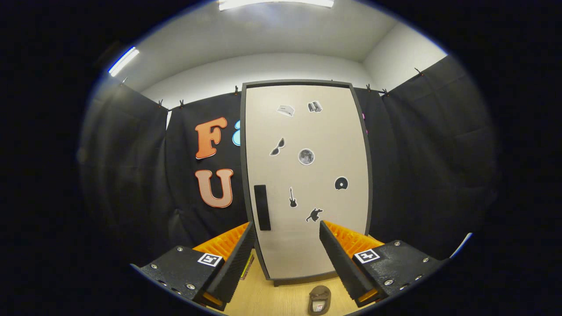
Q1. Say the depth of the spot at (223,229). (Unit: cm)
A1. 84.7 centimetres

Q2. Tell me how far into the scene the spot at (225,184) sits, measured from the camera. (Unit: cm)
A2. 85.1 centimetres

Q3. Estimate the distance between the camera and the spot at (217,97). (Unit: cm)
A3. 89.2 centimetres

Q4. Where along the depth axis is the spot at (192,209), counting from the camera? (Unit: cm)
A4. 85.2 centimetres

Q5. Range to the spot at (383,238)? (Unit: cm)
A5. 75.6 centimetres

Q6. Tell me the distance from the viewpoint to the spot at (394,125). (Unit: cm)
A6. 75.0 centimetres

